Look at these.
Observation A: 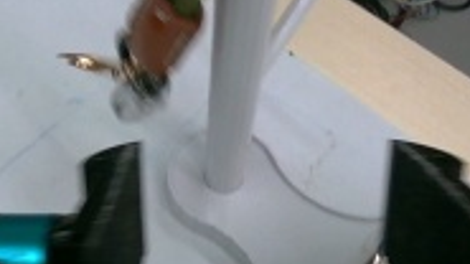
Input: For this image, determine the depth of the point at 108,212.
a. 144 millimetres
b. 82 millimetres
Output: b.
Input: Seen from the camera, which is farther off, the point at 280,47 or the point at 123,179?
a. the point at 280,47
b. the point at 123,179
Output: a.
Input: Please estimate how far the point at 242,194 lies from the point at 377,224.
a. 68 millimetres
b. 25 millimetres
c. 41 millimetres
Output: a.
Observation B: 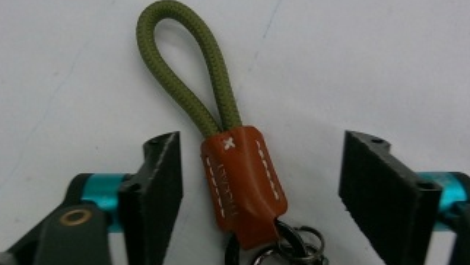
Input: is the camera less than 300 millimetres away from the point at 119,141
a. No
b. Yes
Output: b.
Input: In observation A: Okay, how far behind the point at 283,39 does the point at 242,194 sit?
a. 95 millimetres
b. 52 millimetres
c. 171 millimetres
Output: b.
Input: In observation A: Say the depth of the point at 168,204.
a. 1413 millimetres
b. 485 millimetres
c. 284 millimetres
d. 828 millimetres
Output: c.
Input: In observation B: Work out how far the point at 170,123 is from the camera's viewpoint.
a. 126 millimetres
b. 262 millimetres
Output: a.
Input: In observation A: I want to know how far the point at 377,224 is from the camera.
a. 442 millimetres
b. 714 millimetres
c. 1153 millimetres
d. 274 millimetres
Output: d.
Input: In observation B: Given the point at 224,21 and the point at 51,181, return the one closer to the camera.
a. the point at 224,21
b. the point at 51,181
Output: b.
